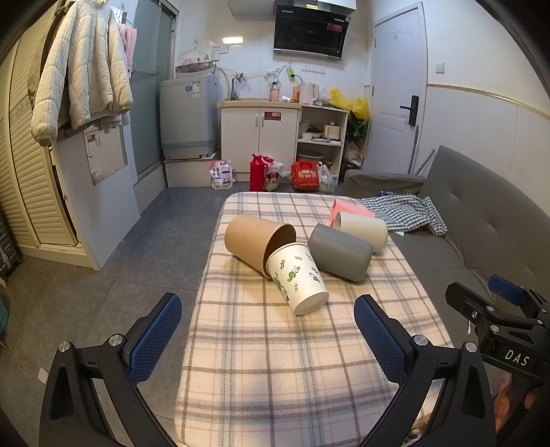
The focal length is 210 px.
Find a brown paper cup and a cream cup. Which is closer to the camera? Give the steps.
Brown paper cup: pixel (256, 242), depth: about 29.4 cm
Cream cup: pixel (363, 227), depth: about 35.4 cm
Depths: 29.4 < 35.4
Closer to the camera: brown paper cup
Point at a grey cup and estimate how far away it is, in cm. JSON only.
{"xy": [339, 252], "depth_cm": 30.5}
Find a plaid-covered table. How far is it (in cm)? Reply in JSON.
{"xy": [261, 361], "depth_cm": 21.9}
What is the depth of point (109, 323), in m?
0.697
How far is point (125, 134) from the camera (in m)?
1.097
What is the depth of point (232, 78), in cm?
173.0
